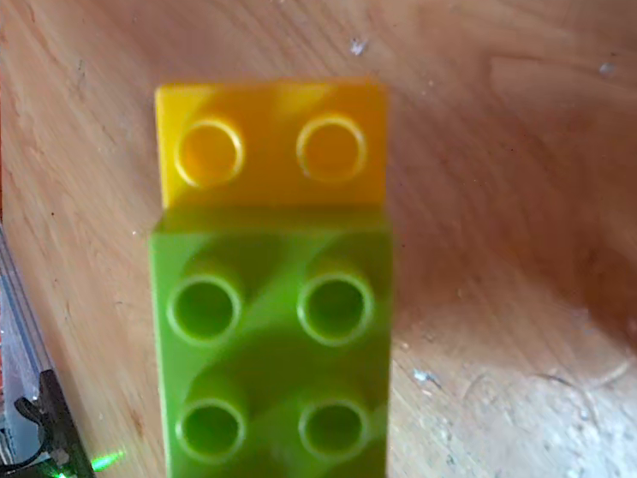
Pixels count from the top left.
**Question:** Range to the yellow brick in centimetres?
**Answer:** About 7.7 centimetres

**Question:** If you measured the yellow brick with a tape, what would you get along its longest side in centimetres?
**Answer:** About 3.0 centimetres

